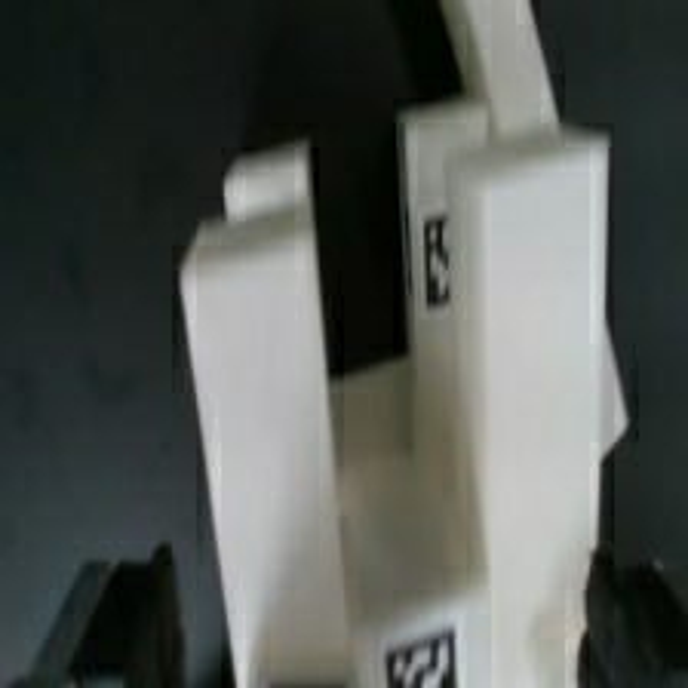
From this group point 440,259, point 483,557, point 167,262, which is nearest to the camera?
point 483,557

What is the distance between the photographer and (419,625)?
0.13 m

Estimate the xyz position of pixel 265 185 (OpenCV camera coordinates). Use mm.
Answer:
(-29, -30, 171)

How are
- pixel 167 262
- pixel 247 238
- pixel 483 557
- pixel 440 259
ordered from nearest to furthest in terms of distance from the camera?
pixel 247 238 → pixel 483 557 → pixel 440 259 → pixel 167 262

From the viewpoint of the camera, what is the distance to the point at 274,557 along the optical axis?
12.5cm

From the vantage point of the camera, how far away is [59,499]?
0.22 metres

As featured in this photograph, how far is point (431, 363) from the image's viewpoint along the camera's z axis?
19.5cm

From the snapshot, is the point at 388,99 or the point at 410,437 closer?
the point at 388,99

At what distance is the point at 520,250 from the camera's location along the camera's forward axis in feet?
0.40

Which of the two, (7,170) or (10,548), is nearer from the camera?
(7,170)

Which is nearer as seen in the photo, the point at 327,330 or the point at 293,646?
the point at 293,646

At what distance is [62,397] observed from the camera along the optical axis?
0.21m

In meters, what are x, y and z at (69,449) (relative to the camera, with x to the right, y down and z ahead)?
(-0.124, 0.028, 0.216)

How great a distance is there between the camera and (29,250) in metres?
0.20

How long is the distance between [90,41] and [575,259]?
17.8 cm

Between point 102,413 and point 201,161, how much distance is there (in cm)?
7.8

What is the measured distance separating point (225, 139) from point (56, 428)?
4.10 inches

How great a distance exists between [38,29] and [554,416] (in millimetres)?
198

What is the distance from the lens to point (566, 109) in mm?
213

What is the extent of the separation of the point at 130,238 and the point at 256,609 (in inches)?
4.70

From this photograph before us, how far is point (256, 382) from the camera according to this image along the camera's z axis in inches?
4.66

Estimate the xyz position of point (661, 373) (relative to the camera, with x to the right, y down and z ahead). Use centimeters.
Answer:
(15.4, 1.0, 24.0)

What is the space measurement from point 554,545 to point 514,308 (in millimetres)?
40
